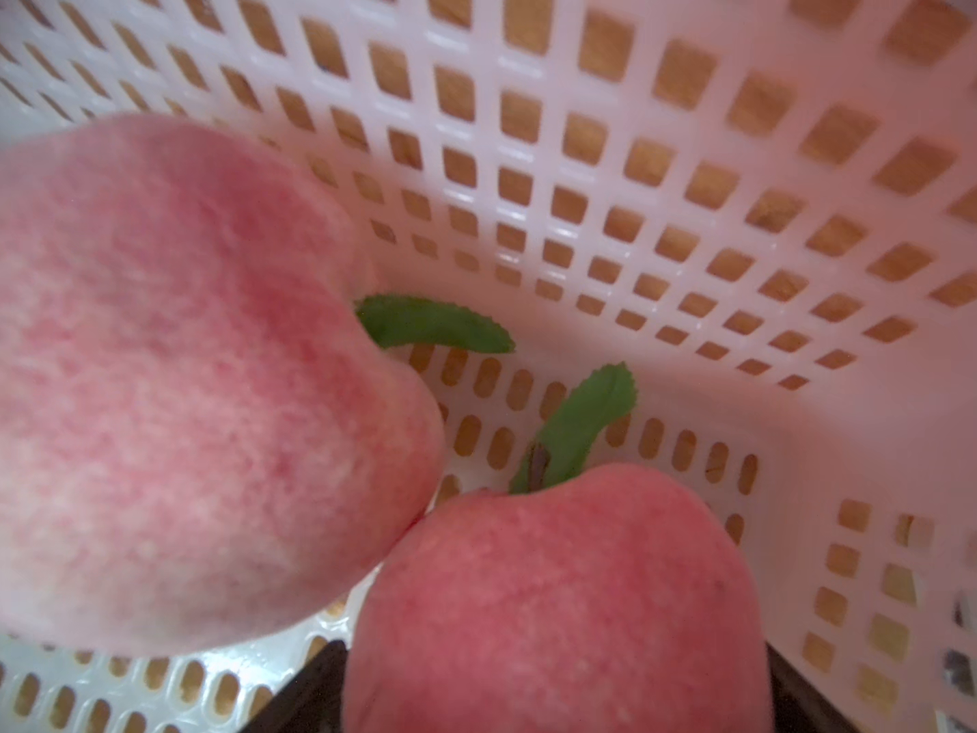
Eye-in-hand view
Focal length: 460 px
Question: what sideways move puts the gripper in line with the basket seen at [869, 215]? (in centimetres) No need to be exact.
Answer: 5 to the right

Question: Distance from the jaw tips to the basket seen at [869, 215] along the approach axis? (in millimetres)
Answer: 7

